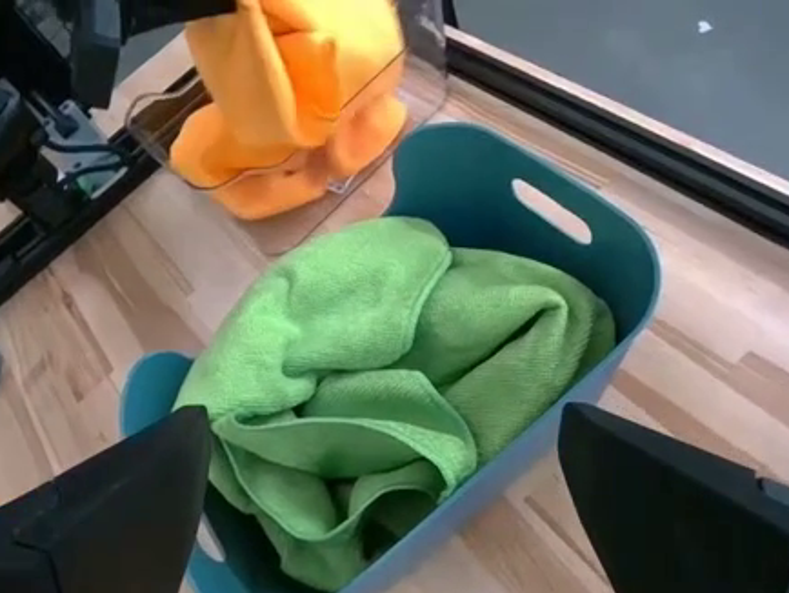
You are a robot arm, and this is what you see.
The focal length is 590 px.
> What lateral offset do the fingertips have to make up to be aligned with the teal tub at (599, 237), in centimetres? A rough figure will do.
right 13
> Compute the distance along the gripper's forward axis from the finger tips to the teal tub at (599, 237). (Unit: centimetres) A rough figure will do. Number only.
21
